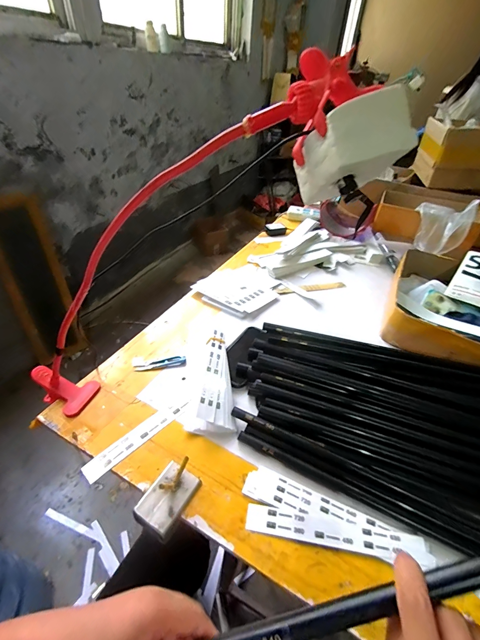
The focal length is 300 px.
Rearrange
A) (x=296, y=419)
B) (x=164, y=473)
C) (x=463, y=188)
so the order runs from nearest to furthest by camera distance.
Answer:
(x=164, y=473)
(x=296, y=419)
(x=463, y=188)

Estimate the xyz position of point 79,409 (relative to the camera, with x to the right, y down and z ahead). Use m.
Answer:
(-0.272, 0.152, 0.510)

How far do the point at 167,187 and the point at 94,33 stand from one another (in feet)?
2.73

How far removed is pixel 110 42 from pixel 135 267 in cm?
106.5

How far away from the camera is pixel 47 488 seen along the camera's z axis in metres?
1.05

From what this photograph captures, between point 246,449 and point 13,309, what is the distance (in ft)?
4.27

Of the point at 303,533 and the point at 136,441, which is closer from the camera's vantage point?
the point at 303,533

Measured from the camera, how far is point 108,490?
105.8cm

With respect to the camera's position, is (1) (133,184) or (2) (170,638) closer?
(2) (170,638)

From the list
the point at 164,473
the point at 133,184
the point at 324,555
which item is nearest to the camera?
the point at 324,555

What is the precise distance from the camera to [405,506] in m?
0.43

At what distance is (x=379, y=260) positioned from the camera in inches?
38.46

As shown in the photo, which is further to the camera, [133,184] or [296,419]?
[133,184]

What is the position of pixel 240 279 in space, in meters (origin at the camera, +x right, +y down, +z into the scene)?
(0.001, -0.115, 0.849)

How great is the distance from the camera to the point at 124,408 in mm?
523

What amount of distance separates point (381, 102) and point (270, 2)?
2675 millimetres

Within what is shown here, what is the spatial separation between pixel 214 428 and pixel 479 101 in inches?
87.98

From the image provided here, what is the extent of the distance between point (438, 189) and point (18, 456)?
183.0 centimetres

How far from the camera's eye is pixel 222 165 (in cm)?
228.7

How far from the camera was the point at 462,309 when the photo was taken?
73.2cm

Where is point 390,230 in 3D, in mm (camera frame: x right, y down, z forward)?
(529, -314, 1054)

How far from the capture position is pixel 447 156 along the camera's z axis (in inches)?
40.12

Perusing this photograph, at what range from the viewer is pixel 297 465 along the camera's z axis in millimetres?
471
